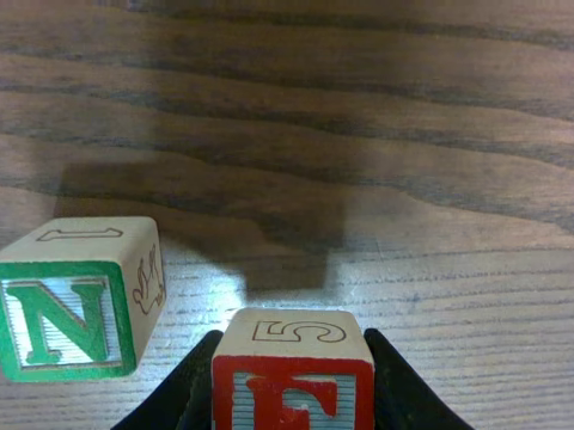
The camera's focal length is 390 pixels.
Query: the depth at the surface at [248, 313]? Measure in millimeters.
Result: 95 millimeters.
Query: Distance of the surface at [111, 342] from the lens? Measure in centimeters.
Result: 8.5 centimeters.
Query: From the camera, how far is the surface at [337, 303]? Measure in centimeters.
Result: 12.2 centimeters.
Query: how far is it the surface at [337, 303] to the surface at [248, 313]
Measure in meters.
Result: 0.037 meters.
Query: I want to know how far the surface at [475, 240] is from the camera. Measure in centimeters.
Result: 11.9 centimeters.
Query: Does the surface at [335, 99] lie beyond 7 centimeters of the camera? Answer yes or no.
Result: Yes.
